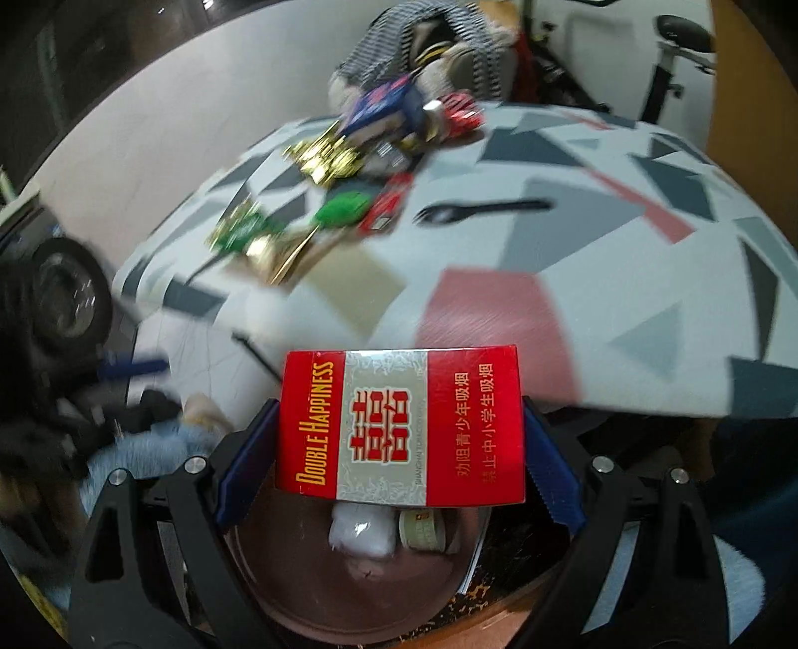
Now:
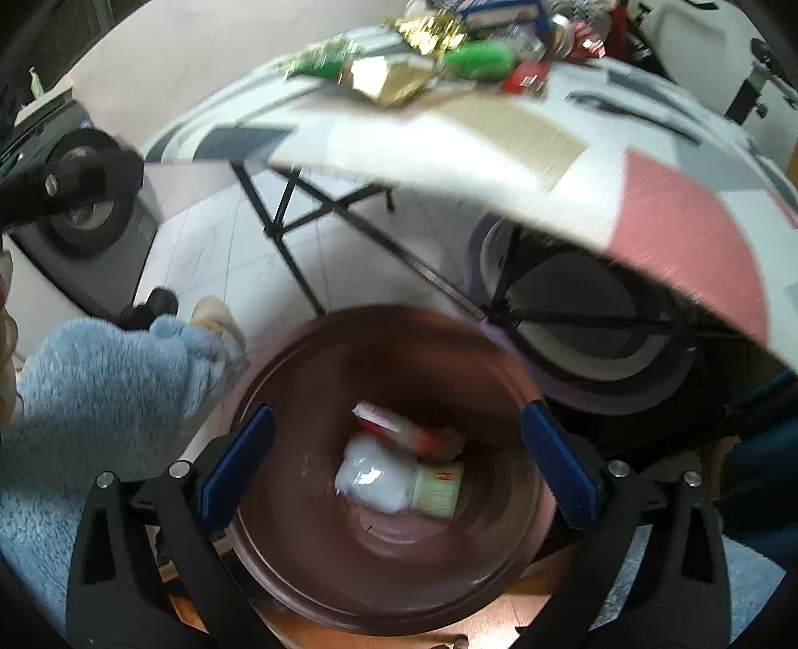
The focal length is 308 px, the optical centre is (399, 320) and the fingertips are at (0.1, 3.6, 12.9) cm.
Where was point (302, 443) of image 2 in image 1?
[295, 514]
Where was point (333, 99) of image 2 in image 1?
[246, 270]
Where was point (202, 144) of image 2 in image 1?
[167, 295]
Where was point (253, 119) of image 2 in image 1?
[199, 277]
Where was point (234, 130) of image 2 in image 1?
[186, 287]
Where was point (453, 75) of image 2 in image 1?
[326, 226]
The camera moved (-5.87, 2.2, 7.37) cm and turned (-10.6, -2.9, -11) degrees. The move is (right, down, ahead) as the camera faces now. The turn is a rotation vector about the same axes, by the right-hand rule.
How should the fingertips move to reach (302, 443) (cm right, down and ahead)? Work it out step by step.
In image 1: (295, 514)
Lens distortion: too large to triangulate
Depth by eye: about 33.5 cm
Right of the camera: about -11.6 cm
Down from the camera: about 14.7 cm
Offset = (right, down, depth) - fingertips = (-11.6, 14.7, 33.5) - (0.1, 3.6, 12.9) = (-11.7, 11.1, 20.6) cm
Between the fingers? no
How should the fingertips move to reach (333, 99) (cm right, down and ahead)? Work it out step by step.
In image 1: (246, 270)
Lens distortion: too large to triangulate
Depth by eye: about 15.1 cm
Right of the camera: about -4.0 cm
Down from the camera: about -13.6 cm
Offset = (right, down, depth) - fingertips = (-4.0, -13.6, 15.1) - (0.1, 3.6, 12.9) = (-4.1, -17.2, 2.2) cm
Between the fingers? no
